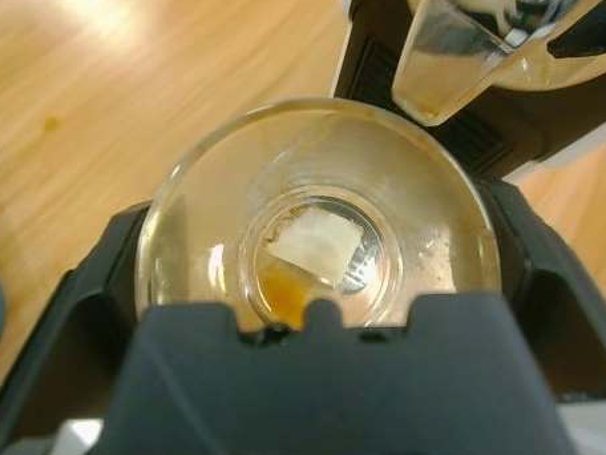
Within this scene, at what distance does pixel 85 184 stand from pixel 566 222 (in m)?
0.309

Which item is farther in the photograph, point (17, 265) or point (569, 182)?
point (569, 182)

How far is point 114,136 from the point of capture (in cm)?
24.5

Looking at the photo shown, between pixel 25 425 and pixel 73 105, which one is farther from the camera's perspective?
pixel 73 105

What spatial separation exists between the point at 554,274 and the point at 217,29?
27.1cm

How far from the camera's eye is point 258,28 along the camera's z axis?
10.98 inches

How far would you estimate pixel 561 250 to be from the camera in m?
0.079

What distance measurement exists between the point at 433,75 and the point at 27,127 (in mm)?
244

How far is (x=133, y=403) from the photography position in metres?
0.048

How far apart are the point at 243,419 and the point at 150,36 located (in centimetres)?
28.5

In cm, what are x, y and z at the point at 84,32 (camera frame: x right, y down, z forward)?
(-14.6, -13.0, 26.3)

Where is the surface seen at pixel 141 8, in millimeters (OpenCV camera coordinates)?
(-112, -152, 273)

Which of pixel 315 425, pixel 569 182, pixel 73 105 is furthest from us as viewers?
pixel 569 182

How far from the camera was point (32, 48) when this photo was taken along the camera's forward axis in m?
0.255

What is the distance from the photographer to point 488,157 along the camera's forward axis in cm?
15.8

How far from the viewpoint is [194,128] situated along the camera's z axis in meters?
0.252

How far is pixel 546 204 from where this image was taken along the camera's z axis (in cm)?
26.5
